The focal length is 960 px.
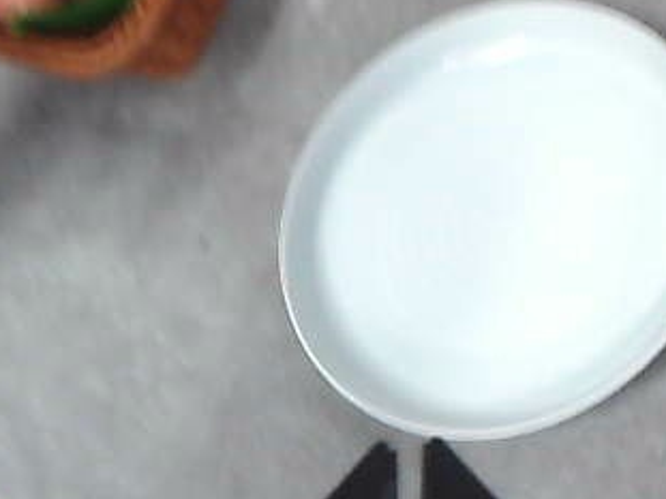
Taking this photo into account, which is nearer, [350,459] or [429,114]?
[350,459]

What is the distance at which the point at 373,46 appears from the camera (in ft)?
1.493

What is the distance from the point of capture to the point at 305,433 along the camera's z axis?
1.312 feet

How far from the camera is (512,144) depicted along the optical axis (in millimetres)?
394

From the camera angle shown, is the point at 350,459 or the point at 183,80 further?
the point at 183,80

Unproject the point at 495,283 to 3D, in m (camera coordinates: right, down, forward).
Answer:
(0.064, 0.014, 0.376)

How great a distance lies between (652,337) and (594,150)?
0.273 ft

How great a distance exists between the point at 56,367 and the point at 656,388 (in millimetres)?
290

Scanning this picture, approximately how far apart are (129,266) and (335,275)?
0.122 meters

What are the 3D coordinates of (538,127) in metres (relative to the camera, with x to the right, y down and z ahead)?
(0.084, -0.050, 0.390)

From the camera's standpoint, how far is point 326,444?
0.393 meters

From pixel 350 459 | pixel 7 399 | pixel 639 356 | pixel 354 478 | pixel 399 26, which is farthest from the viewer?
pixel 7 399

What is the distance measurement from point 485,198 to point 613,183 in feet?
0.174

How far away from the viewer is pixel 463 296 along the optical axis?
1.250 feet

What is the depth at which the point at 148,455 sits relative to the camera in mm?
437

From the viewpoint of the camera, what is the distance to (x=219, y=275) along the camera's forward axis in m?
0.454

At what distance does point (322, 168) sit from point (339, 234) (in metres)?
0.032

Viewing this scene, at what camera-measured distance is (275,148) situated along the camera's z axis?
464mm

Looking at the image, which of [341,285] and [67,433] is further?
[67,433]

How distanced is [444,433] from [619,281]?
0.282 feet

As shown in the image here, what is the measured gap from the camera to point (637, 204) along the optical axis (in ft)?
1.171

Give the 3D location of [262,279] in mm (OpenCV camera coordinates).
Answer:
(-32, 14, 440)

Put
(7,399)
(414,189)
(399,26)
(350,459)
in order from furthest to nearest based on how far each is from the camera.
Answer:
(7,399), (399,26), (414,189), (350,459)
